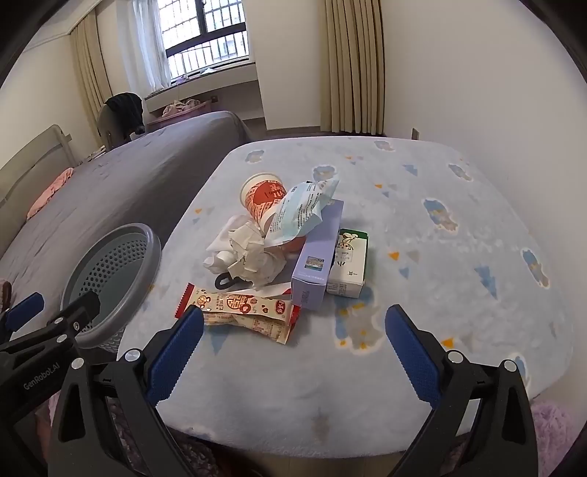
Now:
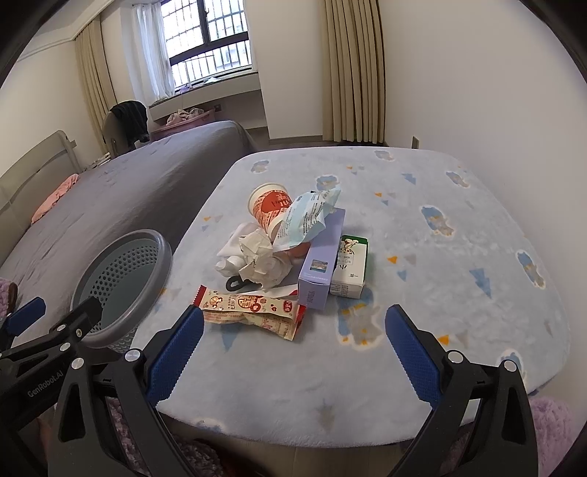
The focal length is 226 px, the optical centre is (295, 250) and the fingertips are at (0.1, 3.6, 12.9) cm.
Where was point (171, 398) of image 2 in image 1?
[170, 399]
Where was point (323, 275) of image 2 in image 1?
[318, 274]
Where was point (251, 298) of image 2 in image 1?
[241, 298]
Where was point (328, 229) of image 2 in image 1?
[325, 223]
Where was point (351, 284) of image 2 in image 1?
[349, 283]
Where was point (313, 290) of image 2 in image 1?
[307, 290]
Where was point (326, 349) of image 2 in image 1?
[322, 353]
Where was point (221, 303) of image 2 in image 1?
[209, 304]
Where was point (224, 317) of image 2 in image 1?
[212, 318]
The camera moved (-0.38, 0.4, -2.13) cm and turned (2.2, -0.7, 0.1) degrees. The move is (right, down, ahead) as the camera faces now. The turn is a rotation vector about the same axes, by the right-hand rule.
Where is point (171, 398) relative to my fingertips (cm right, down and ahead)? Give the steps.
Same point in image 1: (170, 399)
Lens distortion: too large to triangulate
Depth: about 18.5 cm
Right of the camera: about -14.0 cm
Down from the camera: about 16.7 cm
From the fingertips = (right, down, depth) - fingertips = (-14.0, 16.7, 18.5) - (0.1, 3.6, 12.9) = (-14.1, 13.1, 5.6) cm
If I closed now, would that point be between the fingertips? no
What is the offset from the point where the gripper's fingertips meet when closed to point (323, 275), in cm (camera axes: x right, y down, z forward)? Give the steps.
Same point in image 1: (318, 274)
Lens distortion: small
Corrected for the turn = (318, 274) rotated by (-2.2, 0.7, -0.1) degrees = (321, 283)
Disparity in y = 283 - 275 = 8 px, too small to triangulate
Depth: about 22.2 cm
Right of the camera = (x - centre x) * depth / focal length = (323 - 295) * 22.2 / 226 = 2.8 cm
Down from the camera = (y - centre y) * depth / focal length = (275 - 250) * 22.2 / 226 = 2.5 cm
From the fingertips = (right, down, depth) - fingertips = (2.8, 2.5, 22.2) - (0.1, 3.6, 12.9) = (2.7, -1.1, 9.3) cm
If I closed now, would that point be between the fingertips? no
